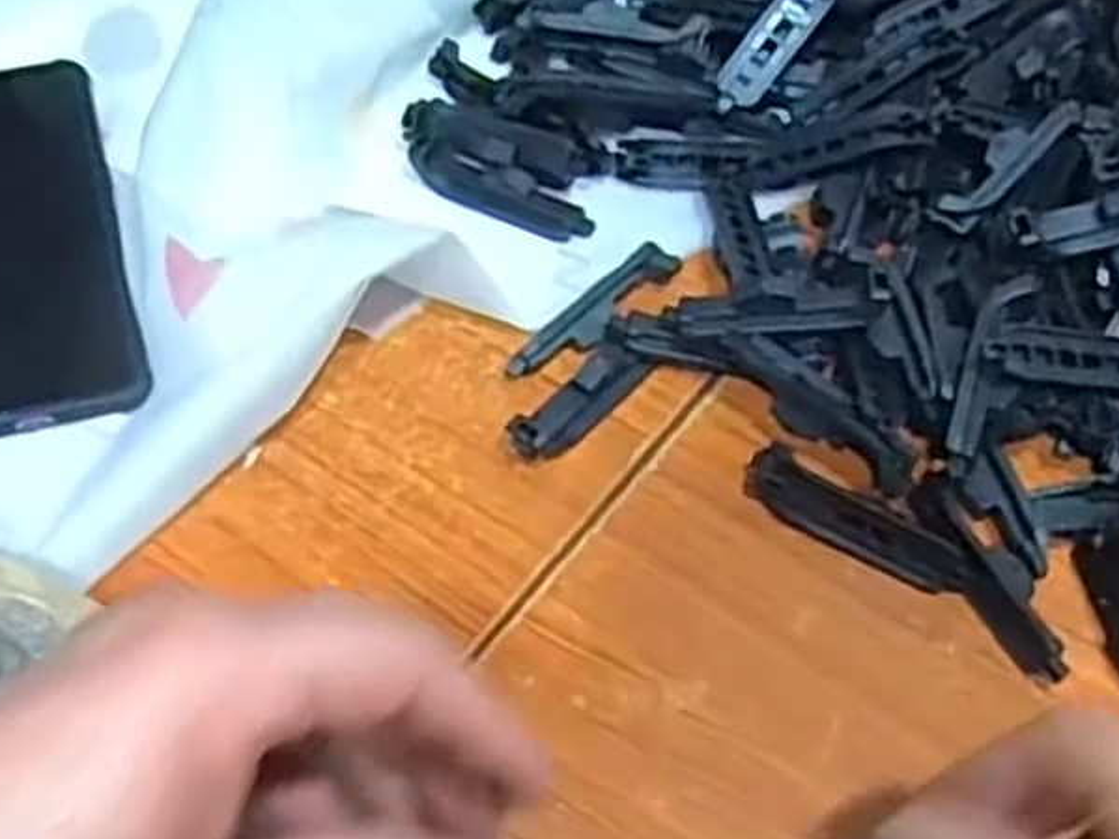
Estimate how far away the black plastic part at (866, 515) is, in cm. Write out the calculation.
Edge pixels: (750, 462), (962, 588)
Real size: about 8.0 cm
Apparent size = sqrt((962 - 750)^2 + (588 - 462)^2) = 247 px
Focal length: about 1330 px
Distance = focal length * real size / apparent size = 1330 * 8.0 / 247 = 43.1 cm
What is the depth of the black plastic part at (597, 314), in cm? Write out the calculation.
Edge pixels: (515, 377), (667, 253)
Real size: about 7.0 cm
Apparent size = sqrt((667 - 515)^2 + (377 - 253)^2) = 196 px
Distance = focal length * real size / apparent size = 1330 * 7.0 / 196 = 47.5 cm
